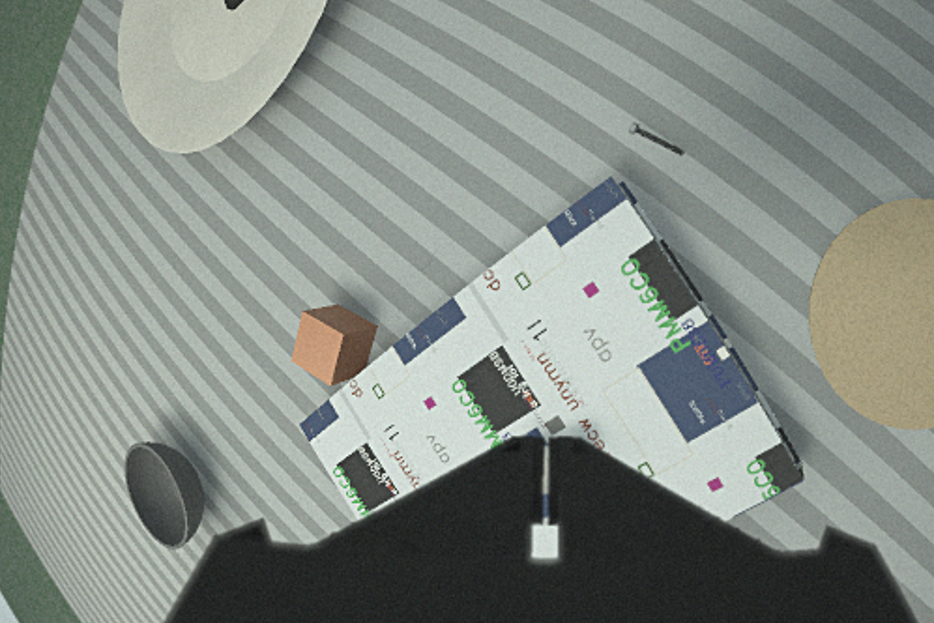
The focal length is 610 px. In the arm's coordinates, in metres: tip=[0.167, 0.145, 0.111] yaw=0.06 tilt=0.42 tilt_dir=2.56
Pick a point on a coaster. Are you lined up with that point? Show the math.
Coaster: pixel (914, 313)
Spot straight below the gripper: (659, 343)
Error right in the image ≈ 0.107 m
Error up in the image ≈ 0.019 m
Image right, in the arm's axes = (cos(yaw), sin(yaw)) = (cos(0.06), sin(0.06)) = (0.998, 0.060)
Image up, in the arm's axes = (-sin(yaw), cos(yaw)) = (-0.060, 0.998)
Move = error right × image right + error up × image up = 0.107 × (0.998, 0.060) + 0.019 × (-0.060, 0.998) = (0.106, 0.025) m
New position = tip + move = (0.167, 0.145) + (0.106, 0.025) = (0.273, 0.170) m
Distance to move = √(0.106² + 0.025²) = 0.109 m
Lined up (within 0.02 m)? 0.109 ≥ 0.02, so no
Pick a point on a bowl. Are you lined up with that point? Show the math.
Bowl: pixel (161, 492)
Spot straight below the gripper: (659, 343)
Error right in the image ≈ -0.384 m
Error up in the image ≈ -0.149 m
Image right, in the arm's axes = (cos(yaw), sin(yaw)) = (cos(0.06), sin(0.06)) = (0.998, 0.060)
Image up, in the arm's axes = (-sin(yaw), cos(yaw)) = (-0.060, 0.998)
Move = error right × image right + error up × image up = -0.384 × (0.998, 0.060) + (-0.149) × (-0.060, 0.998) = (-0.374, -0.172) m
New position = tip + move = (0.167, 0.145) + (-0.374, -0.172) = (-0.207, -0.027) m
Distance to move = √((-0.374)² + (-0.172)²) = 0.412 m
Lined up (within 0.02 m)? 0.412 ≥ 0.02, so no
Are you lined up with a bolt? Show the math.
Bolt: pixel (656, 139)
Spot straight below the gripper: (659, 343)
Error right in the image ≈ -0.007 m
Error up in the image ≈ 0.086 m
Image right, in the arm's axes = (cos(yaw), sin(yaw)) = (cos(0.06), sin(0.06)) = (0.998, 0.060)
Image up, in the arm's axes = (-sin(yaw), cos(yaw)) = (-0.060, 0.998)
Move = error right × image right + error up × image up = -0.007 × (0.998, 0.060) + 0.086 × (-0.060, 0.998) = (-0.012, 0.085) m
New position = tip + move = (0.167, 0.145) + (-0.012, 0.085) = (0.155, 0.230) m
Distance to move = √((-0.012)² + 0.085²) = 0.086 m
Lined up (within 0.02 m)? 0.086 ≥ 0.02, so no
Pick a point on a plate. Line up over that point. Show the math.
Plate: pixel (210, 45)
Spot straight below the gripper: (659, 343)
Error right in the image ≈ -0.296 m
Error up in the image ≈ 0.180 m
Image right, in the arm's axes = (cos(yaw), sin(yaw)) = (cos(0.06), sin(0.06)) = (0.998, 0.060)
Image up, in the arm's axes = (-sin(yaw), cos(yaw)) = (-0.060, 0.998)
Move = error right × image right + error up × image up = -0.296 × (0.998, 0.060) + 0.180 × (-0.060, 0.998) = (-0.306, 0.162) m
New position = tip + move = (0.167, 0.145) + (-0.306, 0.162) = (-0.139, 0.307) m
Distance to move = √((-0.306)² + 0.162²) = 0.346 m
Lined up before the move (within 0.02 m)? 0.346 ≥ 0.02, so no
